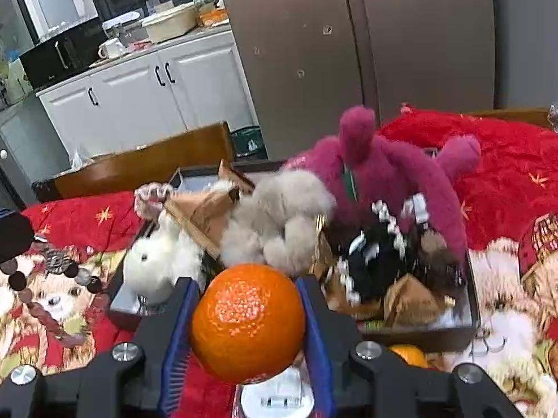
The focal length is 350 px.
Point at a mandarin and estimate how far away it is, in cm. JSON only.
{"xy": [248, 325], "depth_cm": 9.0}
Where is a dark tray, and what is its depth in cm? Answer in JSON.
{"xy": [455, 338], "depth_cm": 19.1}
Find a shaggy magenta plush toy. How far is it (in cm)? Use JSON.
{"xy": [364, 167], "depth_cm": 26.9}
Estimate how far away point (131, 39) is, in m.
1.718
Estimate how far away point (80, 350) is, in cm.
29.3
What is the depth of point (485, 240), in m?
0.264
